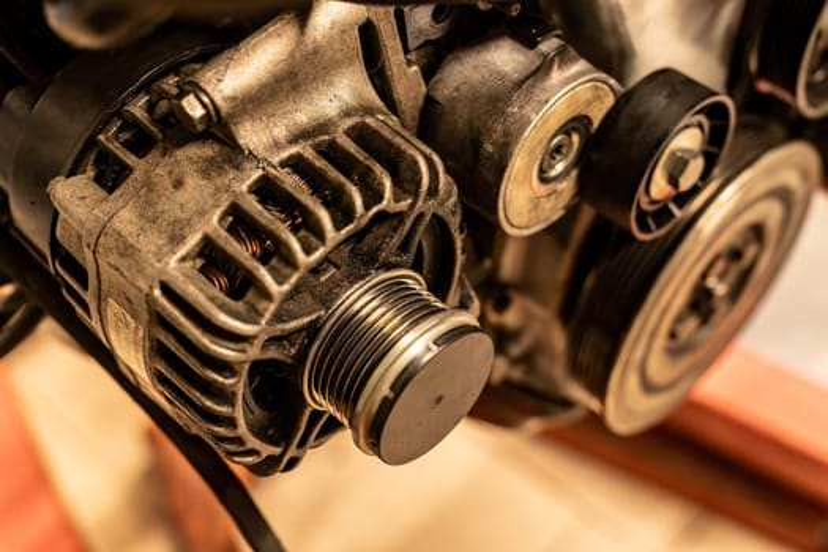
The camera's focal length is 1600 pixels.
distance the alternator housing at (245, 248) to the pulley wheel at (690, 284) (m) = 0.253
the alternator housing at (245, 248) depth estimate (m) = 0.533
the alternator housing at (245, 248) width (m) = 0.129
